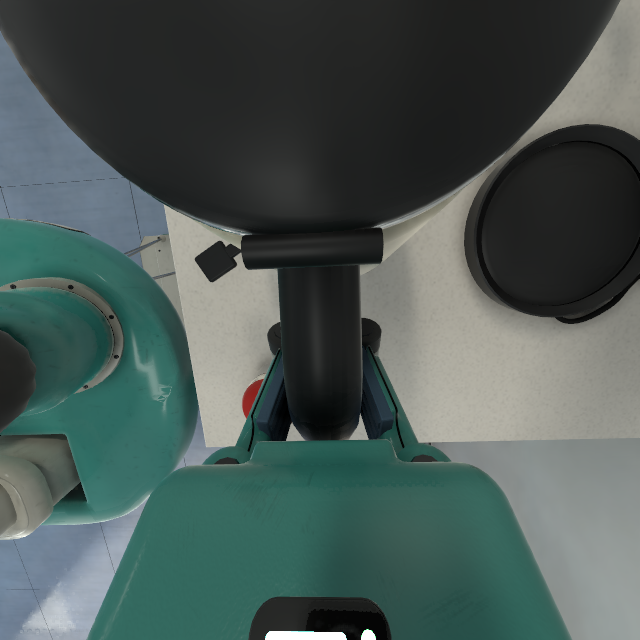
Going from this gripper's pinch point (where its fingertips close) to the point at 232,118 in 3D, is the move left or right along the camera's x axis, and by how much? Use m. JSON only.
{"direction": "left", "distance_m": 0.018}

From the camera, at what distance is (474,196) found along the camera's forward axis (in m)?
0.280

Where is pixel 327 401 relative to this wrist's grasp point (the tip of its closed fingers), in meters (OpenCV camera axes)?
(-0.001, 0.029, -0.066)

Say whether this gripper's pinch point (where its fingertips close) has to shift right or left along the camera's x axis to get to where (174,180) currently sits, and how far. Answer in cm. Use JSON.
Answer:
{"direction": "left", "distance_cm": 3.0}

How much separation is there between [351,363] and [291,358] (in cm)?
1.6

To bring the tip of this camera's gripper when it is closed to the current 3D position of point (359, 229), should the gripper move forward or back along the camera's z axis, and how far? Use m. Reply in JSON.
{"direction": "back", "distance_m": 0.083}

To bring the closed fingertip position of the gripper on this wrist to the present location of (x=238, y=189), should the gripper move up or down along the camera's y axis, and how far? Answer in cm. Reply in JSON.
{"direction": "up", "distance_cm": 1.7}

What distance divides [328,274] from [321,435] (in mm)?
47

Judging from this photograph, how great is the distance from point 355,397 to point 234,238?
0.056 metres

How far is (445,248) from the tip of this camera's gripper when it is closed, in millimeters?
219

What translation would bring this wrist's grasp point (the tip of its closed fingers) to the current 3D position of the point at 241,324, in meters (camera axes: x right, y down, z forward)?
(-0.098, 0.013, 0.186)

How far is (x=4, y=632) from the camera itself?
1.836 meters

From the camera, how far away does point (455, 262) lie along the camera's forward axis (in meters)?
0.295

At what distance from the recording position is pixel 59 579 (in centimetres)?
170.1

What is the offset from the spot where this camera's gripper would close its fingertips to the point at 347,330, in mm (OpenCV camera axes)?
(5, 10, -67)

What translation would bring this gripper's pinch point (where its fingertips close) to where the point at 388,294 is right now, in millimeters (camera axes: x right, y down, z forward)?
(76, -22, 170)

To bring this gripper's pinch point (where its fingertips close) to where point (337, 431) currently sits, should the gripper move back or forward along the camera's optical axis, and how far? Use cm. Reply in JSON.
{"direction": "back", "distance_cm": 5.9}

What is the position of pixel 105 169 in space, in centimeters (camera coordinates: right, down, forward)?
(-92.3, -64.8, 114.3)

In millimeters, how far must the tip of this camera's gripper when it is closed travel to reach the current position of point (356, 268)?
66

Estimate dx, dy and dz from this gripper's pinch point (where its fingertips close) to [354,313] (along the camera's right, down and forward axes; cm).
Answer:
(0.7, 0.6, -6.5)
